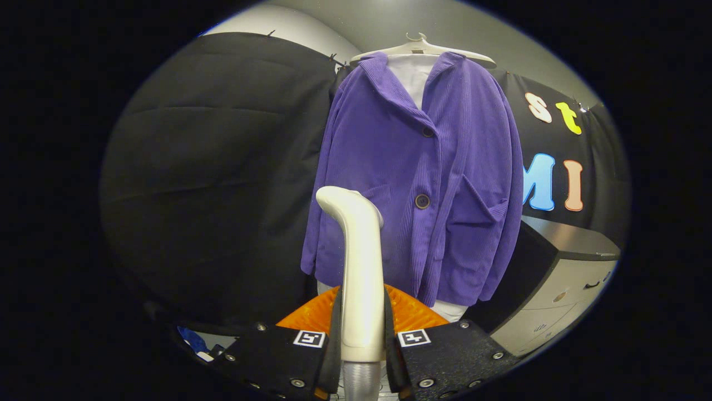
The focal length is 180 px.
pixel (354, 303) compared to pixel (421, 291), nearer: pixel (354, 303)
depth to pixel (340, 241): 309 mm
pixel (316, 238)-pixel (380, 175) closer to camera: pixel (380, 175)
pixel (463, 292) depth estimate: 241 mm
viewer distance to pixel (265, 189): 761 mm
